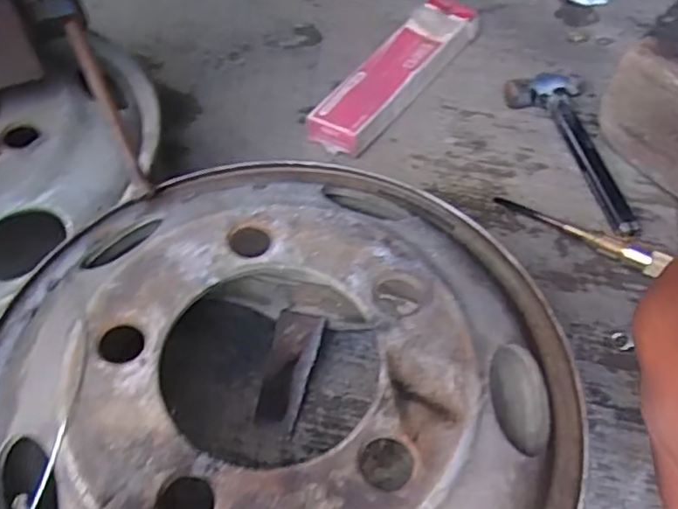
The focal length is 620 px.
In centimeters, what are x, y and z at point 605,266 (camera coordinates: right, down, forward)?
(30.9, 1.4, 72.9)

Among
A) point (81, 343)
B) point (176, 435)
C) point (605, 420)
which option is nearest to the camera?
point (176, 435)

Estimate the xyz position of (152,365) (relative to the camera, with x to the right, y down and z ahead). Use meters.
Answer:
(-0.127, 0.075, 0.419)

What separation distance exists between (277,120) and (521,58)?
1.272ft

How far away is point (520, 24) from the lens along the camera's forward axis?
1029 millimetres

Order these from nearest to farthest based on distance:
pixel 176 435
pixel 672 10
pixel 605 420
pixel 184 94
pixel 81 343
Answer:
pixel 176 435 < pixel 81 343 < pixel 605 420 < pixel 184 94 < pixel 672 10

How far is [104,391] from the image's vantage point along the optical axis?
40.5 centimetres

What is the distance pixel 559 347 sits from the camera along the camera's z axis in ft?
1.541

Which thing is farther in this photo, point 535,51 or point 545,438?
point 535,51

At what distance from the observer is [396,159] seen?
2.745ft

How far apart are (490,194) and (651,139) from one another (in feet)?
0.665

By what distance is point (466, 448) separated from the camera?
390 millimetres

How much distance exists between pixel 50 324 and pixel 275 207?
19.2cm

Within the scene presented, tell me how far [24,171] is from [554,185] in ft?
2.010

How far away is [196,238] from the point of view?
1.592ft

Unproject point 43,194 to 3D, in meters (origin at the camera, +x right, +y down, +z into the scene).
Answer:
(-0.263, -0.053, 0.546)

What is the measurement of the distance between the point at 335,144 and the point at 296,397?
362mm

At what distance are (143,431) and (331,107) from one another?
1.776ft

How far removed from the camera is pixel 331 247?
0.480 metres

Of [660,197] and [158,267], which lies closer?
[158,267]

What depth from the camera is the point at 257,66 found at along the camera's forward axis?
3.169 ft

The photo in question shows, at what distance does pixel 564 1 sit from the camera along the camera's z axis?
1.062m

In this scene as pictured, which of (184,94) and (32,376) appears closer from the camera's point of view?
(32,376)
